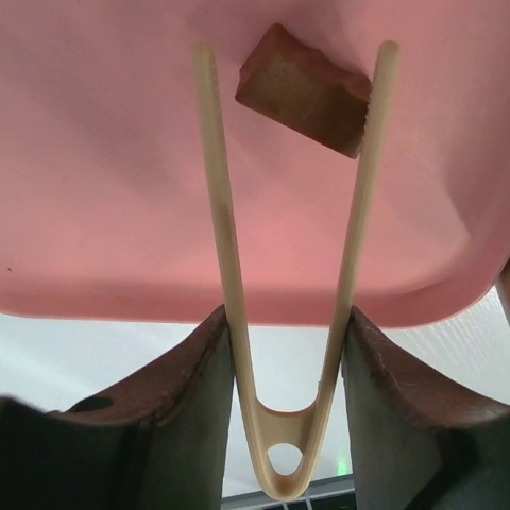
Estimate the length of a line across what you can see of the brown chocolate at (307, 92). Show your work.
Real span ~ 2.1 cm
Edge pixels: (290, 128), (325, 58)
Apparent span = sqrt((325 - 290)**2 + (128 - 58)**2) = 78 px
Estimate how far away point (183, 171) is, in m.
0.152
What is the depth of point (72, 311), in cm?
19.6
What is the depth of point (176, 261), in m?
0.187
